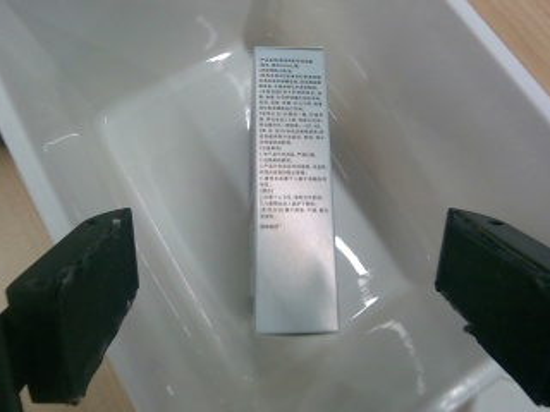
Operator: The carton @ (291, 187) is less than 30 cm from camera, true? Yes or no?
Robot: Yes.
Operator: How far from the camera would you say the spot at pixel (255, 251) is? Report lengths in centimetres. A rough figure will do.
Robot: Around 16 cm.
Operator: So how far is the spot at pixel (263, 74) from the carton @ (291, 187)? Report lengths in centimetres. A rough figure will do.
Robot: Around 6 cm.
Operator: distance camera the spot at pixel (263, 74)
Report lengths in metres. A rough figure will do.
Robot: Around 0.18 m.
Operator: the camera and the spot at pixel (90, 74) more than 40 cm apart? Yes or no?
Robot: No.
